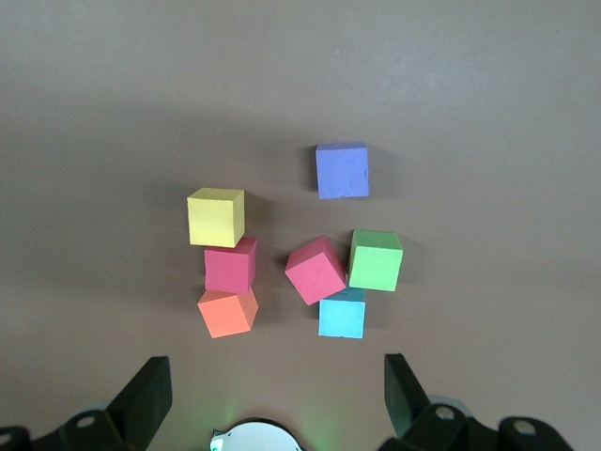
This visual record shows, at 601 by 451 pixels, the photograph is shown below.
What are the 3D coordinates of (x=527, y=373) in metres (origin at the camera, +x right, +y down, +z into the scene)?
(0.351, 0.229, 0.563)

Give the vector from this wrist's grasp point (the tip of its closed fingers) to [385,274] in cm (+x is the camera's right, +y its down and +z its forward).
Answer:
(11.7, 0.1, 30.0)

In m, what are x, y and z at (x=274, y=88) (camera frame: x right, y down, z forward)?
(-0.035, -0.174, 0.456)

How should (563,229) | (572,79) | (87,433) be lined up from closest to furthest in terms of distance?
1. (87,433)
2. (572,79)
3. (563,229)

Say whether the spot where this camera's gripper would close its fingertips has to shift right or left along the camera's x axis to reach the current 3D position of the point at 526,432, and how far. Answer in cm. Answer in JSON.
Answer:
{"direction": "right", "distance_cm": 6.8}

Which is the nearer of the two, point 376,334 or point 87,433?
point 87,433

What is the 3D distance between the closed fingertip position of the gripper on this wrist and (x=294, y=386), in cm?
49.5

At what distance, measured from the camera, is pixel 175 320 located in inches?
23.15

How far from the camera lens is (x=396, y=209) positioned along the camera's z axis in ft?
1.621

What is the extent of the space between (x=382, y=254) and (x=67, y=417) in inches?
26.84

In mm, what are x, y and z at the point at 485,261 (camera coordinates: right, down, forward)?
(257, 49, 507)

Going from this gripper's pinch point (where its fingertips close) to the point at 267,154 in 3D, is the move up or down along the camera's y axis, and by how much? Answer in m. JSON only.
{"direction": "up", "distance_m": 0.156}

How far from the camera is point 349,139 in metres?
0.468

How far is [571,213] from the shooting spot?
473 mm

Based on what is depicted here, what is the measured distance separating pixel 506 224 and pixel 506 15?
0.252 m

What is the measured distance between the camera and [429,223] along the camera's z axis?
49.6 centimetres

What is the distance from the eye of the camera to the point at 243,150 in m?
0.486

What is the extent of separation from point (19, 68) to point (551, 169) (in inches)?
27.66

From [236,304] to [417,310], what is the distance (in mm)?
267

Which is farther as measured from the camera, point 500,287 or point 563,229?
point 500,287

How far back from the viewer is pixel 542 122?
440mm

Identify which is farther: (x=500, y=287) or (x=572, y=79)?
(x=500, y=287)

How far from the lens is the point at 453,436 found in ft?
0.309

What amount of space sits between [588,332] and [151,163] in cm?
67.5

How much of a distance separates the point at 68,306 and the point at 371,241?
19.96 inches

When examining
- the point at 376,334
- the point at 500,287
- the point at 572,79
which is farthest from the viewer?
the point at 376,334

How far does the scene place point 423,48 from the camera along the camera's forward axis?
0.425 metres
